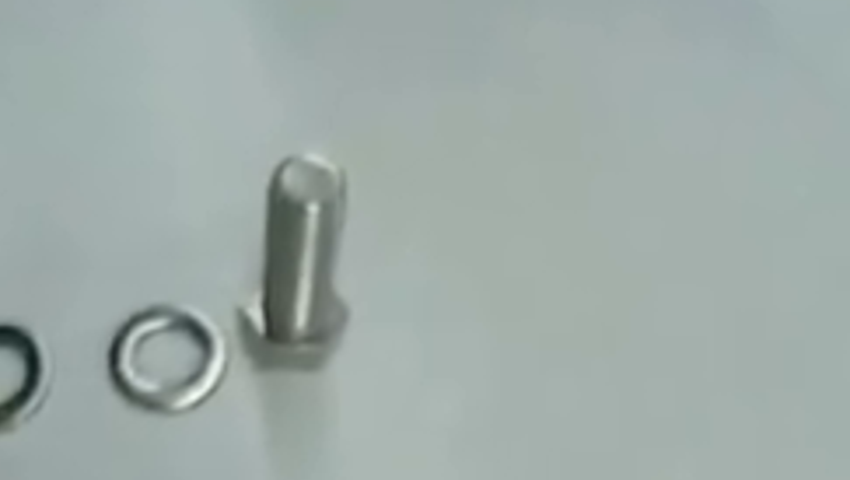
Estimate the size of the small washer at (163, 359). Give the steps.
Actual span ≈ 3.6 cm
Edges: (110, 359), (225, 359)
Span in the image = 225 - 110 = 115 px
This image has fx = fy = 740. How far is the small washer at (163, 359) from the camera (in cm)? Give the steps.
Depth = focal length · actual span / span in the image = 740 · 3.6 / 115 = 23.2 cm
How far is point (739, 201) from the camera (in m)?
0.288
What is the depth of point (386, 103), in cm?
29.4
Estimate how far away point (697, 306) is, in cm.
25.3
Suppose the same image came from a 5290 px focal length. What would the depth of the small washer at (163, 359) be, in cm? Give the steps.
Depth = focal length · actual span / span in the image = 5290 · 3.6 / 115 = 165.6 cm
